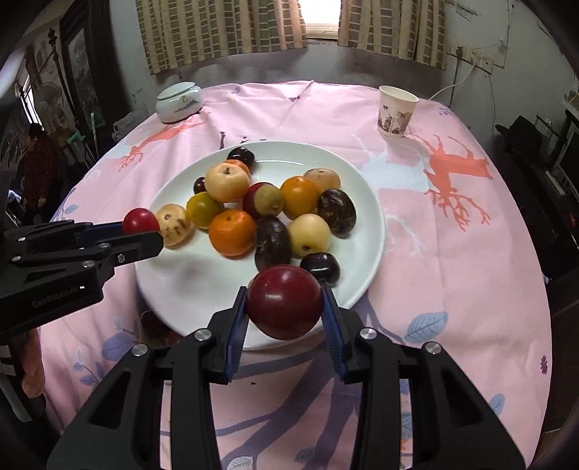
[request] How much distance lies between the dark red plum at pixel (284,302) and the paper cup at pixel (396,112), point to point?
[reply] 35.5 cm
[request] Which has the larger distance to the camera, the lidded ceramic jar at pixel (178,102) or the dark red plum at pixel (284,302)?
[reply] the lidded ceramic jar
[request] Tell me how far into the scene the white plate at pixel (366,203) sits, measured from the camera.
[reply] 21.3 cm
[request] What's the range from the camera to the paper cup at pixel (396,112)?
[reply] 29.4 cm
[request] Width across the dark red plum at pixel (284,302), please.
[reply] 4.0 cm
